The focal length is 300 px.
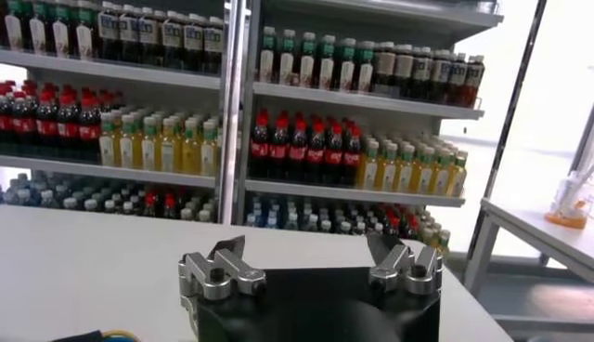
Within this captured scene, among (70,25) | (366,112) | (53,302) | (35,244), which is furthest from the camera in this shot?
(366,112)

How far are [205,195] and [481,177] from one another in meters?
1.538

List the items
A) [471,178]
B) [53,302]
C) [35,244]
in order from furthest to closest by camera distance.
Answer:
1. [471,178]
2. [35,244]
3. [53,302]

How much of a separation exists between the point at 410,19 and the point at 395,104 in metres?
0.352

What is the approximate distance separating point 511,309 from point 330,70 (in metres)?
1.697

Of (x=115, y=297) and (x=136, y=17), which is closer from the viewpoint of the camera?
(x=115, y=297)

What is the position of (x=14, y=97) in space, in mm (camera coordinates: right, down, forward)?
(-1002, -263, 1058)

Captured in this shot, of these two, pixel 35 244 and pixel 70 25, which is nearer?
pixel 35 244

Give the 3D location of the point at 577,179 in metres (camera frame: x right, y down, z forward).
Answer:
(0.797, 0.021, 0.865)

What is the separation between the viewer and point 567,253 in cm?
75.4

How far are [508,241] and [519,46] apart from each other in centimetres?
124.2

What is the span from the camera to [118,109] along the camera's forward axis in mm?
1165

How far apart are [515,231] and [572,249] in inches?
7.68

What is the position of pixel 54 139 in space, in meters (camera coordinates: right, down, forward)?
(-0.894, -0.118, 1.093)

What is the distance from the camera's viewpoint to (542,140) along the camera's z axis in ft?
6.145

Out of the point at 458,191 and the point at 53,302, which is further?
the point at 458,191

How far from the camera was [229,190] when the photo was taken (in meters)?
1.047

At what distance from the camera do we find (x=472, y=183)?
1.769 meters

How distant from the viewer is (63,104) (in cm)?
107.0

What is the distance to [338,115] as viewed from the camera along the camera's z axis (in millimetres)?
1464

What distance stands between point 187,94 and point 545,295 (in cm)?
240.0

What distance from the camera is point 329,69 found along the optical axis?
1120mm

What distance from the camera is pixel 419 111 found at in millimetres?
1149
